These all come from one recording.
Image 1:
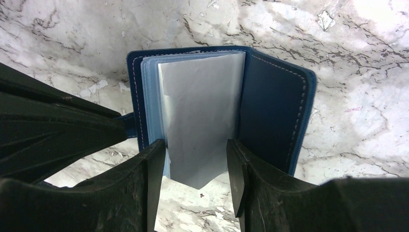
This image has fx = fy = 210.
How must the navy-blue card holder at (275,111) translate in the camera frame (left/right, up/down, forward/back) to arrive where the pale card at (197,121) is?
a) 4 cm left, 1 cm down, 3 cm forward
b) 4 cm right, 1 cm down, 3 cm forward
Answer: a) 4 cm left, 1 cm down, 3 cm forward
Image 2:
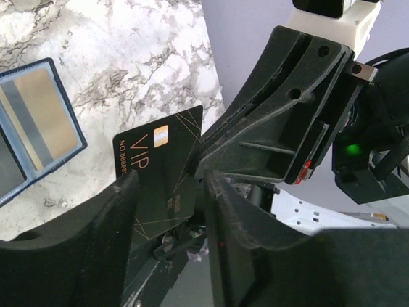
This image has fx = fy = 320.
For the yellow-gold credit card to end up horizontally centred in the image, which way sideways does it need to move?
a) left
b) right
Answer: b) right
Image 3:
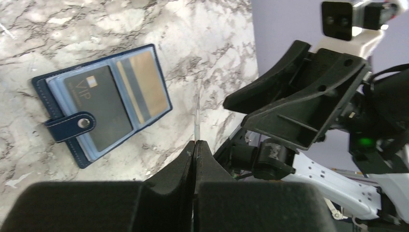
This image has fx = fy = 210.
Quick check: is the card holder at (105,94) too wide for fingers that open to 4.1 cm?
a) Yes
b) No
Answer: a) Yes
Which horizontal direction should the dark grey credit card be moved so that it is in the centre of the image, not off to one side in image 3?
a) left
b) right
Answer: b) right
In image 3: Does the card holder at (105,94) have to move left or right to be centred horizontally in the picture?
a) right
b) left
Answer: a) right
